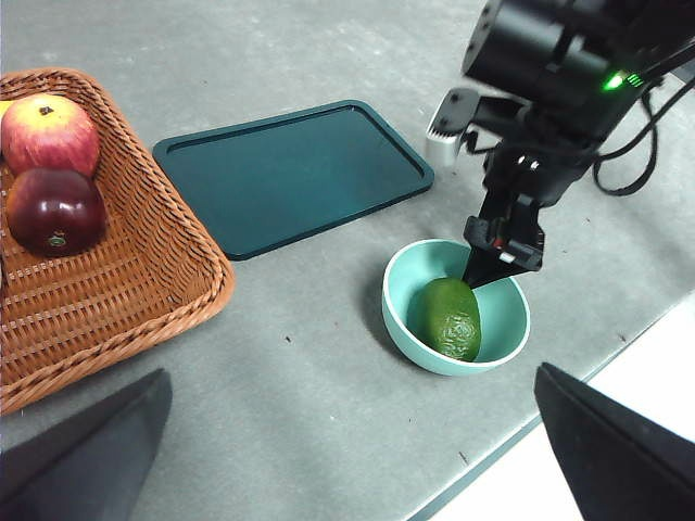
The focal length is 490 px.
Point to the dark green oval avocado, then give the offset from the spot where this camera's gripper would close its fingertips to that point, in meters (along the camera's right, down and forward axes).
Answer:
(450, 317), offset (0.073, 0.015, 0.263)

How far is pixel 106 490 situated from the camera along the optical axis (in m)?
0.096

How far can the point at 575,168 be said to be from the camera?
351 millimetres

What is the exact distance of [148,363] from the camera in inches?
14.00

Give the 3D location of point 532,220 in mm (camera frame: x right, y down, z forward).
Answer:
(135, -31, 378)

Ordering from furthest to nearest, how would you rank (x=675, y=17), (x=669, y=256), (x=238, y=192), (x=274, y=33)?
(x=274, y=33) → (x=669, y=256) → (x=238, y=192) → (x=675, y=17)

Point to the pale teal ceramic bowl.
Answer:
(405,323)

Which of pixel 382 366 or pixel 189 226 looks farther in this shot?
pixel 382 366

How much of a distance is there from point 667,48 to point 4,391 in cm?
40.4

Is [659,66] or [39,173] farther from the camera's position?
[39,173]

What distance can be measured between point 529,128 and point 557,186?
5.0 centimetres

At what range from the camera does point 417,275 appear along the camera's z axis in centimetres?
43.2

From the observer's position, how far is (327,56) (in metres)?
0.676

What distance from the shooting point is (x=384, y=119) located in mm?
614

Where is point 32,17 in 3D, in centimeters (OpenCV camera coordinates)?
(-38.2, -28.8, 58.0)

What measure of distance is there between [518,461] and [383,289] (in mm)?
165

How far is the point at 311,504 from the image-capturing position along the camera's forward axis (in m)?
0.322

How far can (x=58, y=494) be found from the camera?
83mm

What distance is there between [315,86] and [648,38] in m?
0.425
